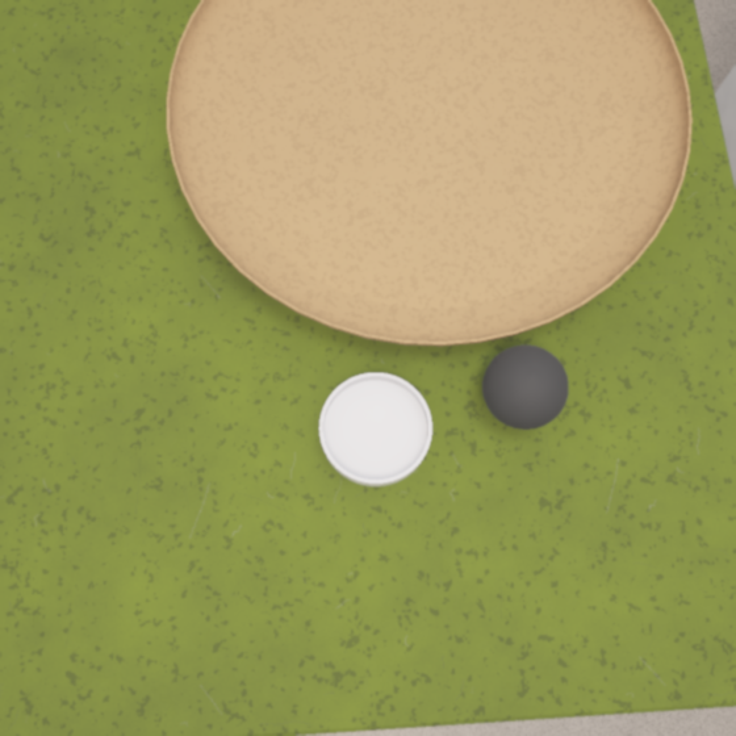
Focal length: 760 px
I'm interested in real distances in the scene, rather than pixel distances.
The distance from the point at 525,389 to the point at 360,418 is 82 millimeters.
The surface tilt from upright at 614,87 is 90 degrees.
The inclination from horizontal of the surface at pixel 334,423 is 0 degrees.
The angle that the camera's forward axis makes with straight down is 16 degrees.
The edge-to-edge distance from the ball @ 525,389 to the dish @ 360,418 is 27 millimeters.
